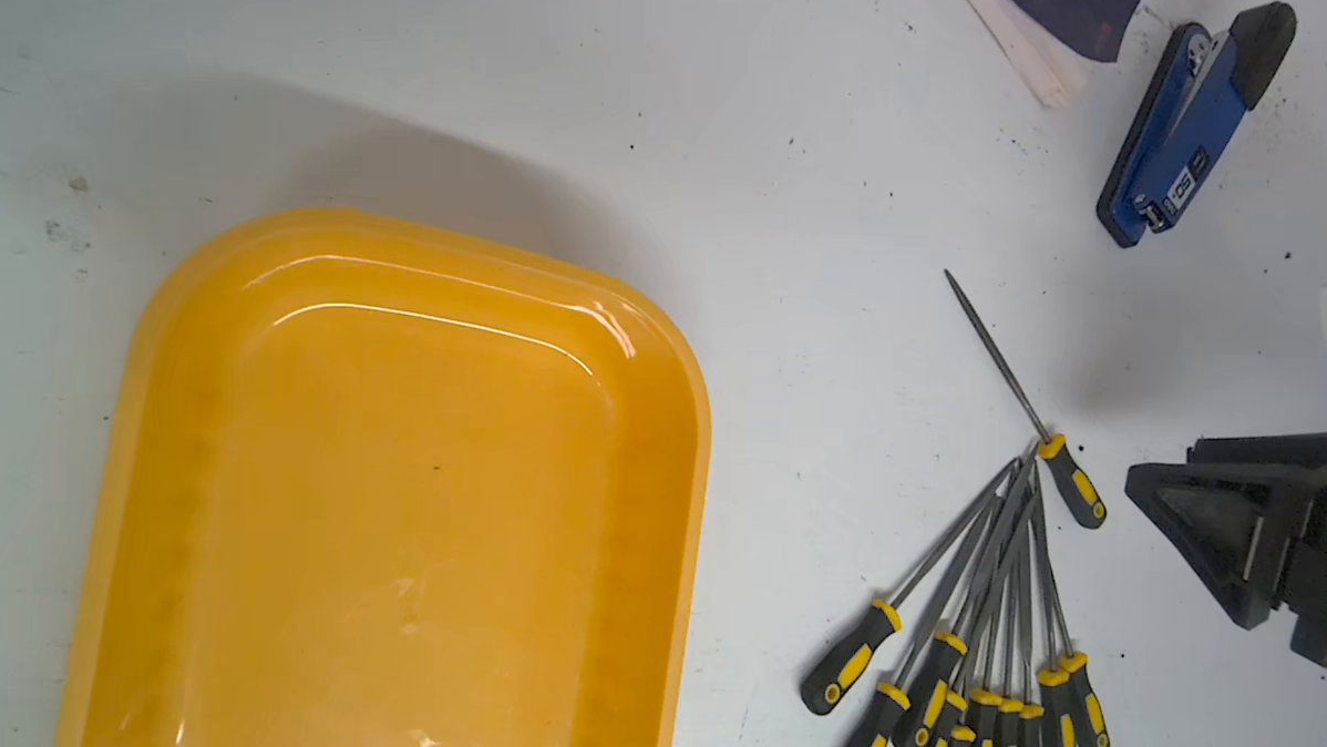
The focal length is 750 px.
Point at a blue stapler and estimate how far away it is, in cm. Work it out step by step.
Position in the image: (1213, 74)
Edges: (1120, 244), (1247, 10)
Size in pixels = √((1247 − 1120)² + (244 − 10)²) = 266 px
True size ≈ 15.4 cm
Depth = focal length × true size ÷ size in pixels = 750 × 15.4 ÷ 266 = 43.4 cm
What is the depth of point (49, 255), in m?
0.231
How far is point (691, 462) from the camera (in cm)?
26.1
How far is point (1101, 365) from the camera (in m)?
0.460
